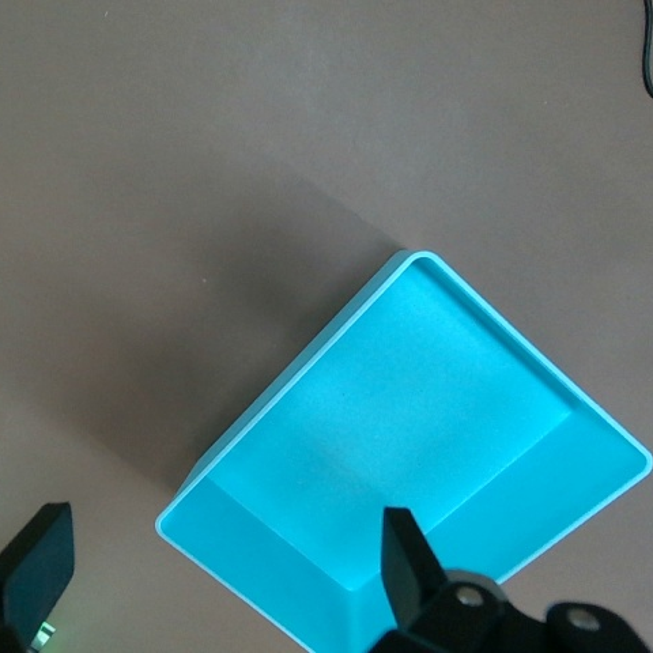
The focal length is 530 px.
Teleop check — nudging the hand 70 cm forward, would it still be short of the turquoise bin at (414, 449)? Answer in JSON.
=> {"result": false}
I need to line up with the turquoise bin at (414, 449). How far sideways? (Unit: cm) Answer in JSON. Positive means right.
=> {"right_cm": 15.5}
